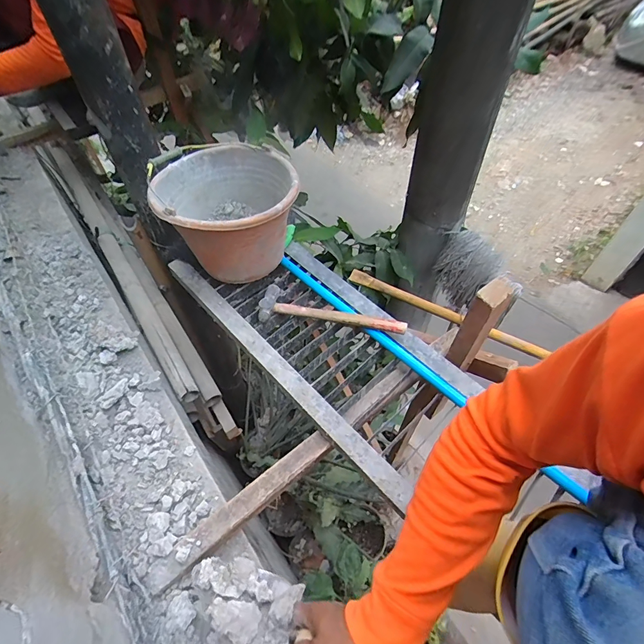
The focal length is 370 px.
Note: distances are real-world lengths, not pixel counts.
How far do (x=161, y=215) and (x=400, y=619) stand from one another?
0.662m

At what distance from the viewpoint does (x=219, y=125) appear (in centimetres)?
190.6

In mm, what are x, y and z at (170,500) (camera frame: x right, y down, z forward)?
(-258, 305, 645)

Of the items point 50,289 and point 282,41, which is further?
point 282,41

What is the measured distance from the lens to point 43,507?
1.634 feet

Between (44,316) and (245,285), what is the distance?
43.9 centimetres

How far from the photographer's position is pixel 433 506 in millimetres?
404

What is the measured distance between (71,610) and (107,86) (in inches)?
34.01

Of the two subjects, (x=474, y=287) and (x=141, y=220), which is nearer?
(x=141, y=220)

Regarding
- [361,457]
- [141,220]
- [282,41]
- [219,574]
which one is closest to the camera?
[219,574]

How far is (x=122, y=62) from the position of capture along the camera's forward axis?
73.2cm

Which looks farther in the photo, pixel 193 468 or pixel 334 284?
pixel 334 284

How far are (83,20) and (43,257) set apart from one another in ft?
1.853

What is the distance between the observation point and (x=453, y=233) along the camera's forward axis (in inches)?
57.08

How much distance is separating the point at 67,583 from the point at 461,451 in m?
0.474

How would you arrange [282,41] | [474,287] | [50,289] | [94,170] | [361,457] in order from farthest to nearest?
1. [94,170]
2. [474,287]
3. [282,41]
4. [50,289]
5. [361,457]

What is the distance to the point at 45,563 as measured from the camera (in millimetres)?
419

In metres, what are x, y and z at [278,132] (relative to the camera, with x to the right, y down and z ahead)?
(-0.261, -1.153, 2.242)

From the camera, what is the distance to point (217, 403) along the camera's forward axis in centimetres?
106.5

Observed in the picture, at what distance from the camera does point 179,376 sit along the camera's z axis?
0.946m

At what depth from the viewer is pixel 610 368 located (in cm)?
21.9

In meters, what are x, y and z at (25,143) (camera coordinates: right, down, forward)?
(-1.048, -0.631, 1.302)

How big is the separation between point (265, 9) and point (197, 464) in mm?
1465
